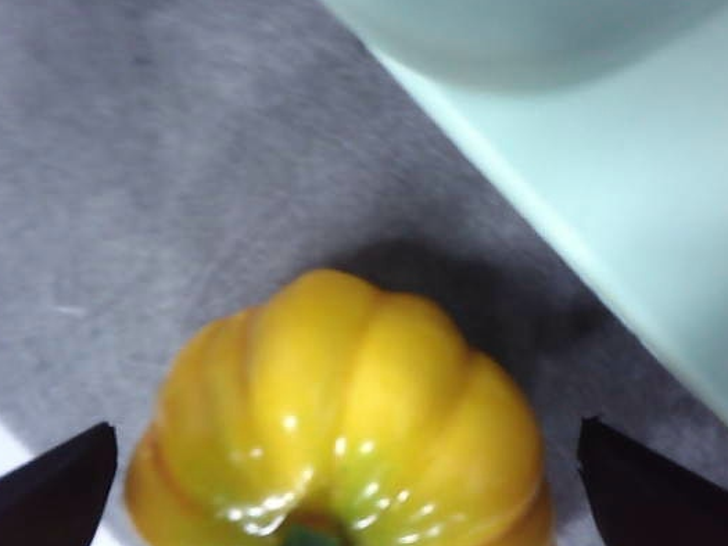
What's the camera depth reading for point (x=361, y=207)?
roughly 5.6 inches

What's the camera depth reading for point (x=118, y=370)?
roughly 6.4 inches

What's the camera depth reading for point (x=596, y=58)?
roughly 3.0 inches

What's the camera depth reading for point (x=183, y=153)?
roughly 5.8 inches

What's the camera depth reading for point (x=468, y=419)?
roughly 3.9 inches

